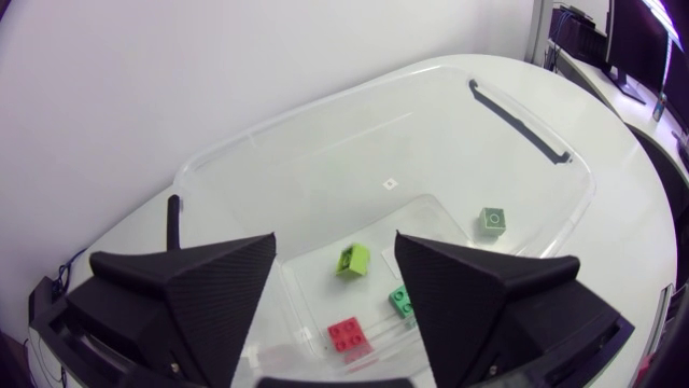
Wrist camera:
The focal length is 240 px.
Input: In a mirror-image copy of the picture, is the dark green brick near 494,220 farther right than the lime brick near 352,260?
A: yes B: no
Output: B: no
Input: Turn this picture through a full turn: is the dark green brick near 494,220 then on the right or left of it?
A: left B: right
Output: B: right
